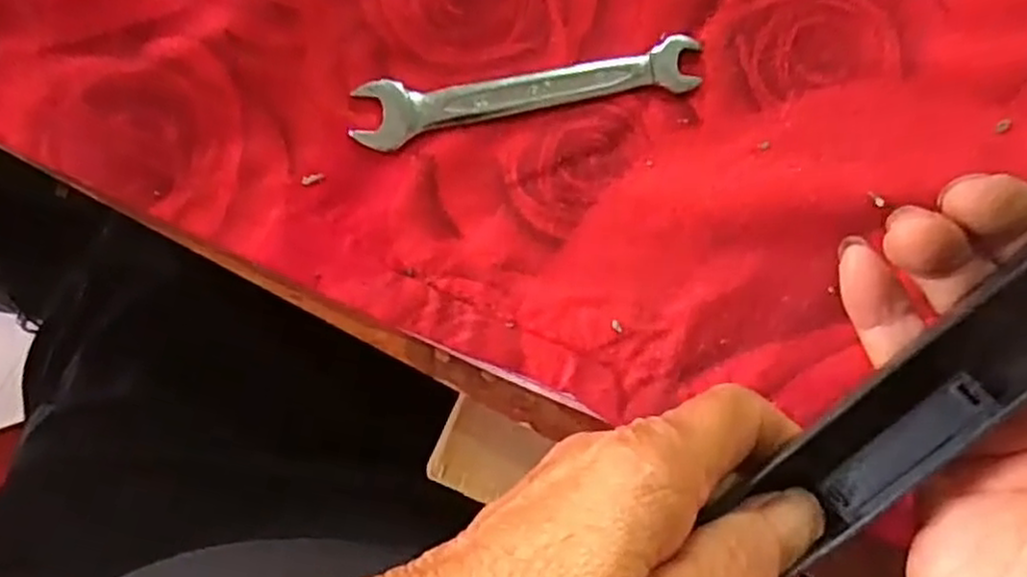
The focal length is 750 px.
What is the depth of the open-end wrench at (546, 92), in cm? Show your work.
Edges: (350, 130), (679, 63)
True span parallel to the image plane ≈ 11.1 cm
Span in pixels = √((679 - 350)² + (130 - 63)²) = 336 px
Depth = focal length · true span / span in pixels = 750 · 11.1 / 336 = 24.8 cm
